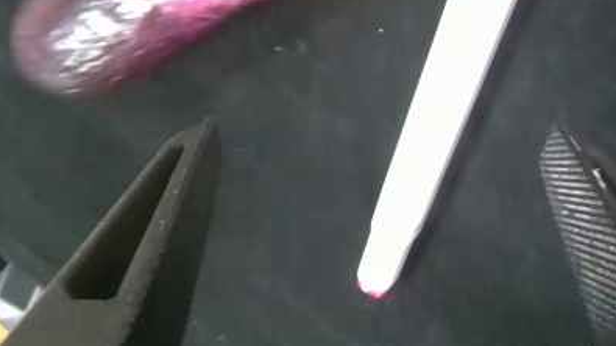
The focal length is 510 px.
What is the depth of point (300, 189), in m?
0.194
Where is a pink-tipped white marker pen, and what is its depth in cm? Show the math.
Pixel: (448, 100)
Endpoints: (422, 72), (477, 93)
Span in pixels = √((477 - 422)² + (93 - 72)²) = 59 px
True span ≈ 1.6 cm
Depth = focal length · true span / span in pixels = 510 · 1.6 / 59 = 13.8 cm
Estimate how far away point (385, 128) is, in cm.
16.3
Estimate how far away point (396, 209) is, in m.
0.166
